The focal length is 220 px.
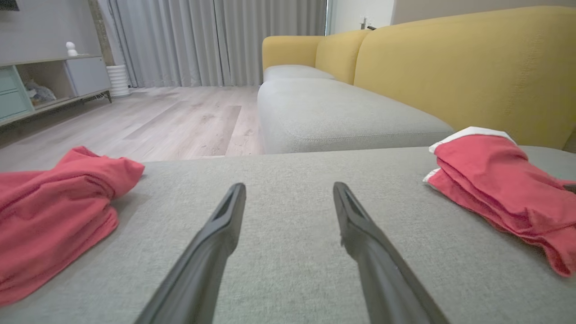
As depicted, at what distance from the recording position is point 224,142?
1.399 m

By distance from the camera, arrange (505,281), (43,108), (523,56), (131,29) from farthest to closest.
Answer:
(131,29)
(43,108)
(523,56)
(505,281)

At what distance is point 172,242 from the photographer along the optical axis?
0.678ft

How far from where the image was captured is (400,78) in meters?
1.021

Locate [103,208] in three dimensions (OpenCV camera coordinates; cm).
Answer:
(-18.3, 3.6, 21.3)

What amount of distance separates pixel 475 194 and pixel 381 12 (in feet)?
6.716

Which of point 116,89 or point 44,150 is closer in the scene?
point 44,150

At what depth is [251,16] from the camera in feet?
9.975

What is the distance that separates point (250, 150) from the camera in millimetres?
1313

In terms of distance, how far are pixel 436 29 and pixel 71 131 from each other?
2.342 m

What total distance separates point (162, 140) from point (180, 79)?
2.319 m

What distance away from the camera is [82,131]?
1589 mm

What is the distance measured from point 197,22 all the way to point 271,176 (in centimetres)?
360.5

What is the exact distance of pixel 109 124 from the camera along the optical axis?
67.94 inches

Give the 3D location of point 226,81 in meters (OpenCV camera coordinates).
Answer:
(-0.952, -1.397, 3.391)

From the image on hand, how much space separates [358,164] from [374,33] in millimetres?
1353

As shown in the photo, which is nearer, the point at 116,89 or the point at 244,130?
the point at 244,130

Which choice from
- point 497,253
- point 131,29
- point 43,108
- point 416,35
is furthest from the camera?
point 131,29

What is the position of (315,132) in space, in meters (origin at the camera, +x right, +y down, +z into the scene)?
(0.074, -0.109, 0.605)

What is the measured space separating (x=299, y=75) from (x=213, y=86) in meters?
2.114

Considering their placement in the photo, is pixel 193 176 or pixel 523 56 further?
pixel 523 56

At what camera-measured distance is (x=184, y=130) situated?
1.613 metres

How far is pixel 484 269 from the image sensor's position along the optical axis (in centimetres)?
17.8
